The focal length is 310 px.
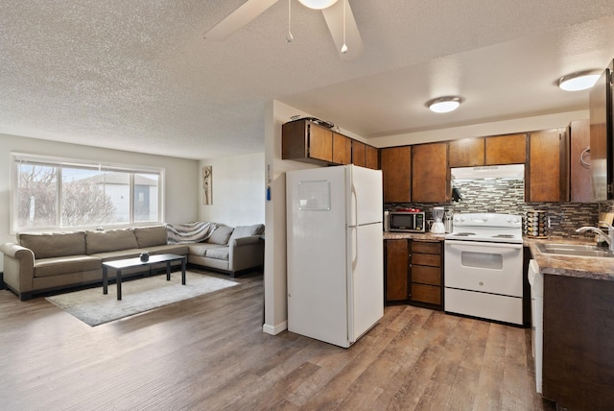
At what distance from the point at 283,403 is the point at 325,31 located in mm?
2271

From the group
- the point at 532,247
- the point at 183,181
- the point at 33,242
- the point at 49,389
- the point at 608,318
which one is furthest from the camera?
the point at 183,181

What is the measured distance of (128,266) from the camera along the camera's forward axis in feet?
13.6

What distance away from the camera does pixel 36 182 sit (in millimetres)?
4883

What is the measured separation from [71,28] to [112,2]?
47 centimetres

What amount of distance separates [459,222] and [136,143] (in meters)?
5.15

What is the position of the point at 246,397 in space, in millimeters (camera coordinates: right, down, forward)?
(-393, 1236, 1979)

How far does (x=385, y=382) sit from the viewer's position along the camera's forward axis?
2.14 m

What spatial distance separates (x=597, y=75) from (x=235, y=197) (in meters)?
5.73

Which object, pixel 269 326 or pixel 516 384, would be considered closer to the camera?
pixel 516 384

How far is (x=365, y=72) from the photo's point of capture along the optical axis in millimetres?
2350

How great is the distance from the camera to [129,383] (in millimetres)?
2139

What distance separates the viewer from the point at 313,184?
2.84 metres

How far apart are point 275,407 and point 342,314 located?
0.99 metres

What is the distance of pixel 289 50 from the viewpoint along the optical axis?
2.04 metres

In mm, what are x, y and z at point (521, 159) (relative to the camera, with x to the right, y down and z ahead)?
(2444, -519, 3494)

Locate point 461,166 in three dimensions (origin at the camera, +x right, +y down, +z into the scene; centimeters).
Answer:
(194, -49, 384)

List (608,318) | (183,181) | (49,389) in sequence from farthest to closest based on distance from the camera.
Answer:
(183,181) > (49,389) > (608,318)

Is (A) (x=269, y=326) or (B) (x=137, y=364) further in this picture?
(A) (x=269, y=326)

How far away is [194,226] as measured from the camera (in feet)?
21.9

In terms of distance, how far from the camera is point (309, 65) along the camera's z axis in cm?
226

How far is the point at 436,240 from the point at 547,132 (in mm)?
1673

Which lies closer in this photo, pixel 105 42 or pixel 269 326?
pixel 105 42
